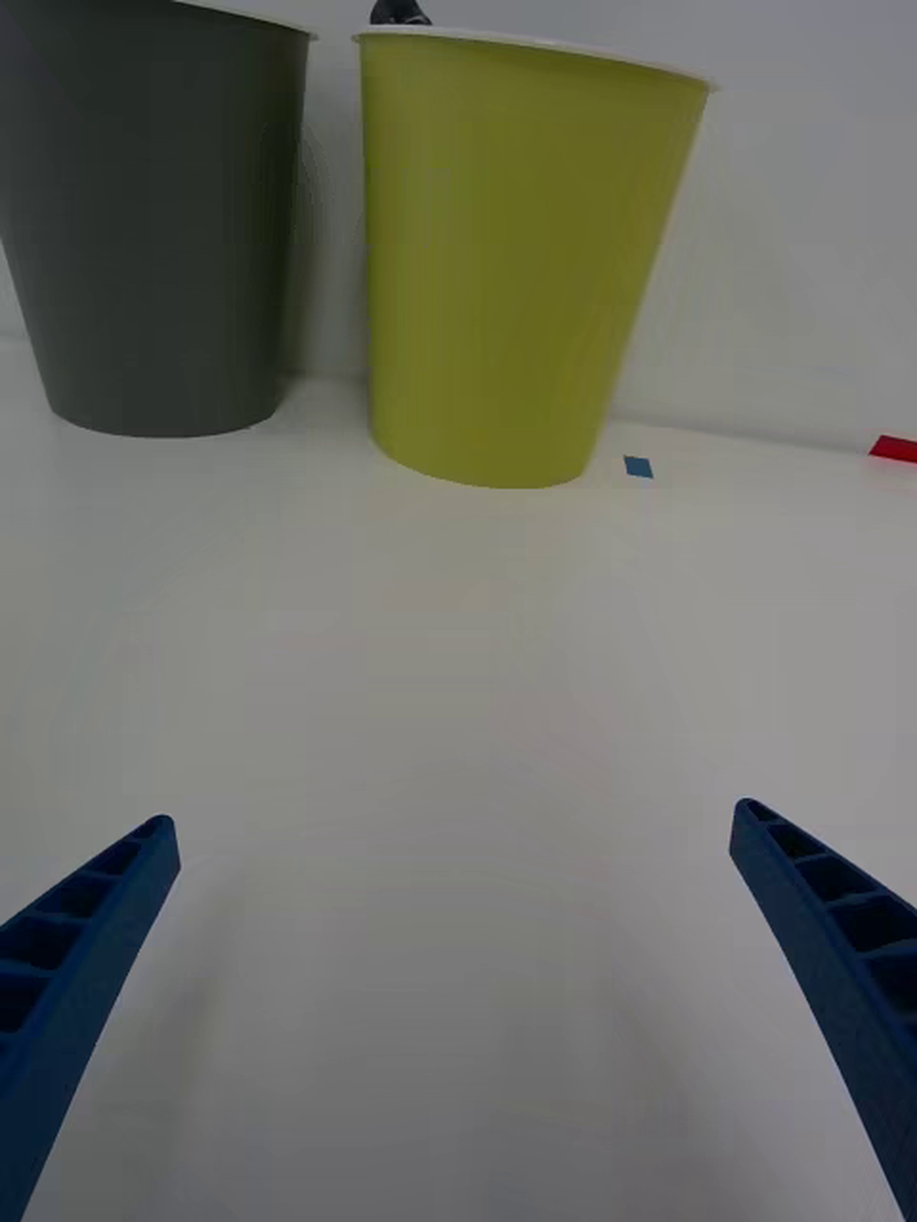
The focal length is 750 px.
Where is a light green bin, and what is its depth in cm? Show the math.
Pixel: (514, 235)
Opposite edges: (476, 484), (537, 44)
Size in the image = sqrt((537 - 476)^2 + (484 - 44)^2) = 444 px
Real size: about 22.8 cm
Distance = focal length * real size / size in the image = 750 * 22.8 / 444 = 38.5 cm
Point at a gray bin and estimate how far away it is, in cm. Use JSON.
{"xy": [148, 193], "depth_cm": 39.9}
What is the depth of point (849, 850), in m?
0.258
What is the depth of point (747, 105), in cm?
50.4
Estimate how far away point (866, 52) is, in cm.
48.6
